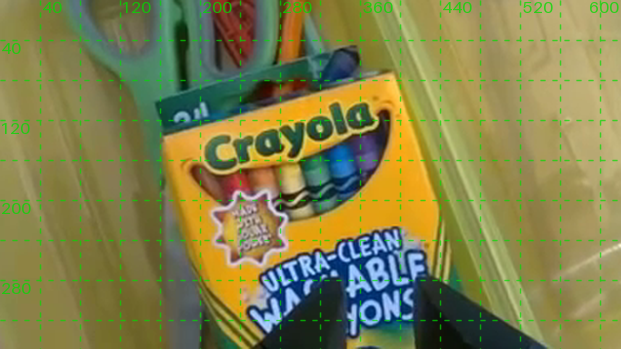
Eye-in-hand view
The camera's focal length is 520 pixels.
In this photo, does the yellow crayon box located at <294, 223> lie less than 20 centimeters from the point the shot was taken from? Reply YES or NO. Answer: YES
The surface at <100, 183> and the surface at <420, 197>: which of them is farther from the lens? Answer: I'd go with the surface at <100, 183>.
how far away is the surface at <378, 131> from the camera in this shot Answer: Estimated at 15.9 centimeters.
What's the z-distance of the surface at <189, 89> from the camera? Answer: Its depth is about 18.7 centimeters.
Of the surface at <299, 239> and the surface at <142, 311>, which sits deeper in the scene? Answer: The surface at <142, 311>, by depth.
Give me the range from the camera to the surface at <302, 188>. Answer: That's 15.5 centimeters.
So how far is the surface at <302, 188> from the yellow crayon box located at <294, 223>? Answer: Close to 1.1 centimeters.
